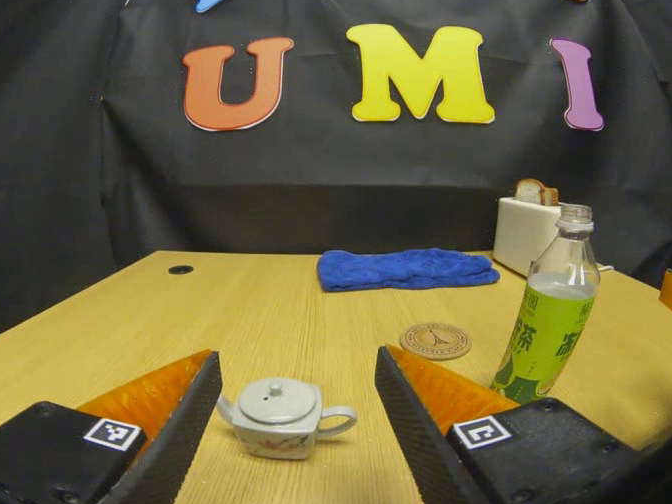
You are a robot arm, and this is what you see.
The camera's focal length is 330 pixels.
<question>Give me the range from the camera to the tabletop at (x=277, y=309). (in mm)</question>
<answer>462mm</answer>
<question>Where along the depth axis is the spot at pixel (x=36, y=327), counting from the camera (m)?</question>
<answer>0.287m</answer>
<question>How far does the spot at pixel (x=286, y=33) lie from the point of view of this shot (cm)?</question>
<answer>66.0cm</answer>
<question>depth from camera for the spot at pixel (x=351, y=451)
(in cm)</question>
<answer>20.0cm</answer>
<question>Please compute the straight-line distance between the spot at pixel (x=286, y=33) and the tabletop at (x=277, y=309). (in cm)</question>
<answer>78.5cm</answer>
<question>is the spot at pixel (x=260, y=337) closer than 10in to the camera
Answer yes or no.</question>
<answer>No</answer>
